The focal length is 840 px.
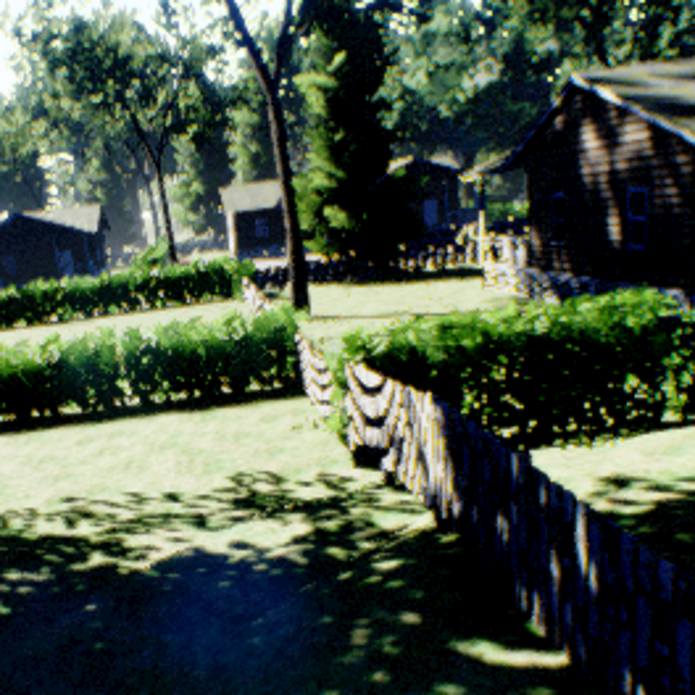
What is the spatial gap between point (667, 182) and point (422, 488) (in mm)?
16282

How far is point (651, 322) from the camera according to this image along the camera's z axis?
14353 mm

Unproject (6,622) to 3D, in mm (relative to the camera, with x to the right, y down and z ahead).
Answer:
(-3979, 3226, 9066)

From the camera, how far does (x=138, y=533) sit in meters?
11.8

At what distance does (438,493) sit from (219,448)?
7.88m

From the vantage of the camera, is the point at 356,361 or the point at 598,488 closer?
the point at 598,488

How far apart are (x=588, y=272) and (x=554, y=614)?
74.8 feet

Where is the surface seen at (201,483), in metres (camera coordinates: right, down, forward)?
(-2.47, 2.29, 13.97)

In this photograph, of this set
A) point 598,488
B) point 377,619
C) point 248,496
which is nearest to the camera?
point 377,619

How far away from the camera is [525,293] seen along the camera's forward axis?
3321 cm

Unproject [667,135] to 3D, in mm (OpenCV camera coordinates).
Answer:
(7325, -4862, 23296)

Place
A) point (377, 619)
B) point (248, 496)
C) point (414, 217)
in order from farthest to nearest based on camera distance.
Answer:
point (414, 217) > point (248, 496) > point (377, 619)

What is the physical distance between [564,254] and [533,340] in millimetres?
15782

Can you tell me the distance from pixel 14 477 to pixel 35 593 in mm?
5803

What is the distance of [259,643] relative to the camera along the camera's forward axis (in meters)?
6.99

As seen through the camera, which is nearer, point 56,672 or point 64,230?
point 56,672

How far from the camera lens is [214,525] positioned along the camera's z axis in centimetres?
1193

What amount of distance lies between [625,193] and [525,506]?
20.5 metres

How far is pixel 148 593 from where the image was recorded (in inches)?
345

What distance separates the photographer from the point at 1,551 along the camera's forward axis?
11.3 metres

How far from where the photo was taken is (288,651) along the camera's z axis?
22.1 ft

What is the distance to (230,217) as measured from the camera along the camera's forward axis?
79.7 meters

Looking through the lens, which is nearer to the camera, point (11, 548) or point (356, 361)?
point (11, 548)
